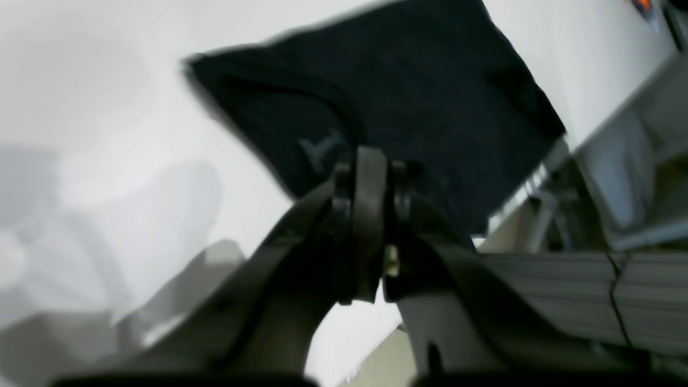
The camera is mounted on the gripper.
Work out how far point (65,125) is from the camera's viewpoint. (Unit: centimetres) approx. 21.8 cm
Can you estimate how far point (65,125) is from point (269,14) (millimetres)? approx. 161 mm
